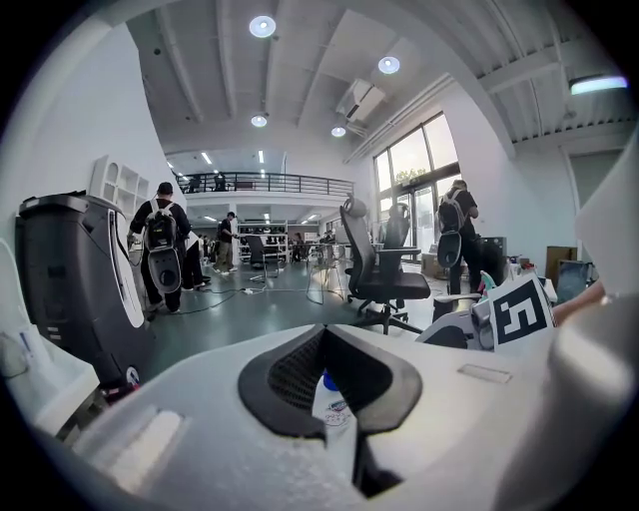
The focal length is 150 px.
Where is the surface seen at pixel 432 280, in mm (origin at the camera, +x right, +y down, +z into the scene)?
(2310, 606, 2716)

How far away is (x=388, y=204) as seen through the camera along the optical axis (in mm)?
5330

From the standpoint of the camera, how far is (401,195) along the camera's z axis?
4643 millimetres

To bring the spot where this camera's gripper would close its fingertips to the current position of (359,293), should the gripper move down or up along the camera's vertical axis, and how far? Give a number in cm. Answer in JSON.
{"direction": "down", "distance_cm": 24.8}

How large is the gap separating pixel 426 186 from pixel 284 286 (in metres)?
4.676

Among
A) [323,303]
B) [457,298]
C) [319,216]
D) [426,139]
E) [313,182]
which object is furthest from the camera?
[319,216]

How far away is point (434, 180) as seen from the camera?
3.341m

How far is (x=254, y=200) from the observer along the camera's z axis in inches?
205.36

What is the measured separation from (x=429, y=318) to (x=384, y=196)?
5237 millimetres

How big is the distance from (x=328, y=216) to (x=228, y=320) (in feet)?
21.205

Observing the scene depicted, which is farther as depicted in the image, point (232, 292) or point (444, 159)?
point (444, 159)

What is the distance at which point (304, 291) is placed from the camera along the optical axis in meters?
2.333

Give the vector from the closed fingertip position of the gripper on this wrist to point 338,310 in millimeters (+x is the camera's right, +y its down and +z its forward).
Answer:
(182, 610, 1516)

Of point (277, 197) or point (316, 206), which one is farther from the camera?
point (316, 206)

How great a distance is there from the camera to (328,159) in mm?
6204

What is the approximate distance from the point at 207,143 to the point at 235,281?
5.741 metres

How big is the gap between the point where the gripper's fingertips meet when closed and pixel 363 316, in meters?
1.506

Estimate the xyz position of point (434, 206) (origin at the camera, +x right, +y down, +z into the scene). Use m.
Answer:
(3.109, -1.272, 3.511)

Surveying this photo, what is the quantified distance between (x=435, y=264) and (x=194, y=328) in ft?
14.312

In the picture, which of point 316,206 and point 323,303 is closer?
point 323,303

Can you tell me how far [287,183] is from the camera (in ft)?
19.192

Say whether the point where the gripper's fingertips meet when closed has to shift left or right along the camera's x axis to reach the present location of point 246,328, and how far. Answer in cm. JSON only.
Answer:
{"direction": "left", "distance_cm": 71.2}

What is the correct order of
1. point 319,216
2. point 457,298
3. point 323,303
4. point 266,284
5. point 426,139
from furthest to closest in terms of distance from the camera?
point 319,216 > point 426,139 > point 266,284 > point 323,303 > point 457,298

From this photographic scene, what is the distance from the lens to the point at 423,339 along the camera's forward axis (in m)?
0.188

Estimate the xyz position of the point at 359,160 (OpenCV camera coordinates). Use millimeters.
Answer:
(1743, -4248, 6234)

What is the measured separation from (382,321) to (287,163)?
660.7cm

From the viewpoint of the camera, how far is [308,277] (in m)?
3.282
